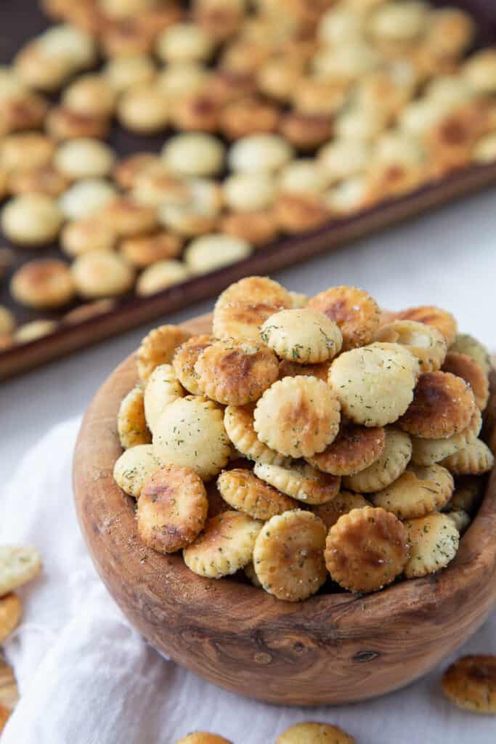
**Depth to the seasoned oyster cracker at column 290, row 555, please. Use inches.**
12.0 inches

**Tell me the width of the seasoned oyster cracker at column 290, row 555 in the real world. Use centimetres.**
1.9 centimetres

